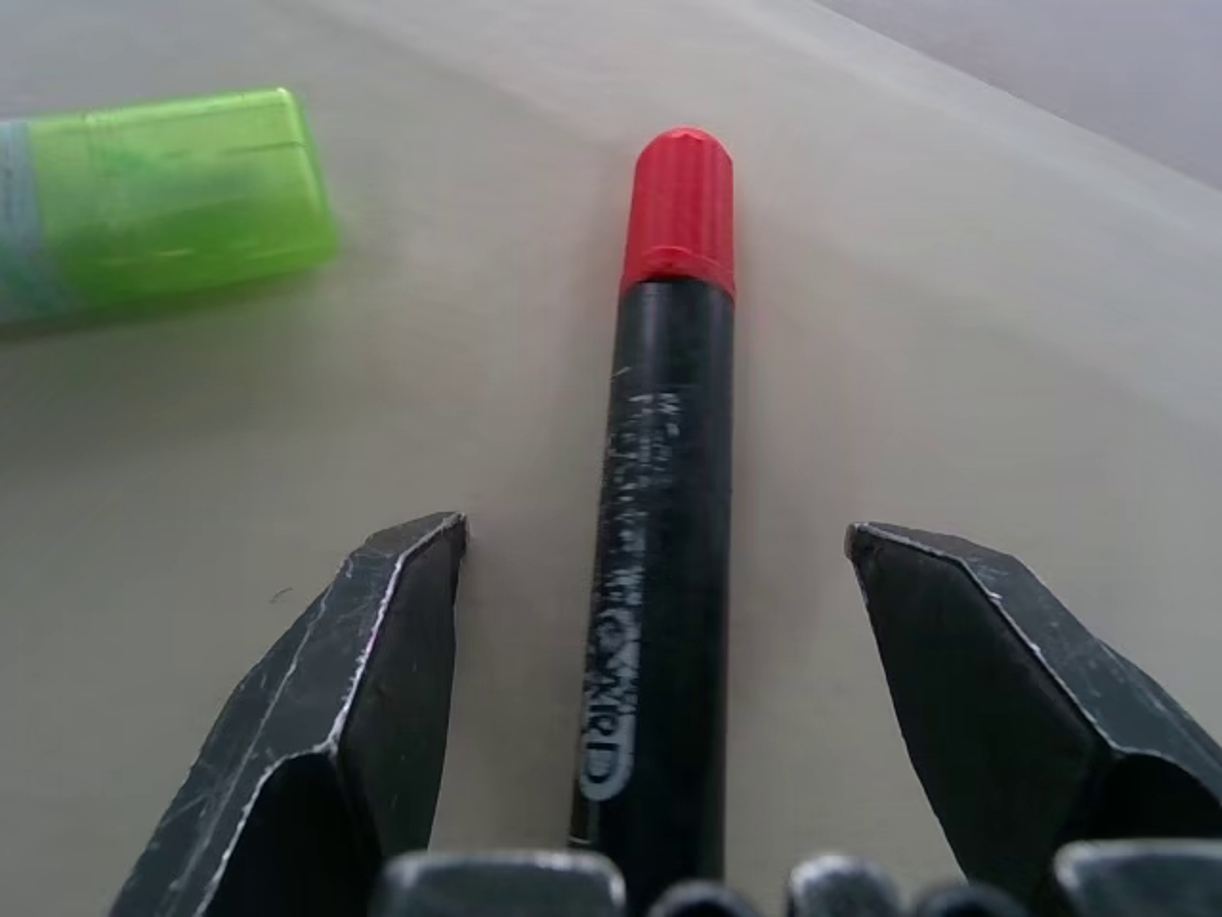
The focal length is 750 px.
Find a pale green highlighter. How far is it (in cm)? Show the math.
Location: (163, 199)
Opposite edges: (146, 104), (170, 293)
Apparent size = sqrt((170 - 146)**2 + (293 - 104)**2) = 191 px
Physical size ~ 2.6 cm
Distance = focal length * physical size / apparent size = 750 * 2.6 / 191 = 10.2 cm
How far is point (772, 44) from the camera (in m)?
0.164
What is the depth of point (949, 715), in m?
0.076
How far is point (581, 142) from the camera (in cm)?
14.3
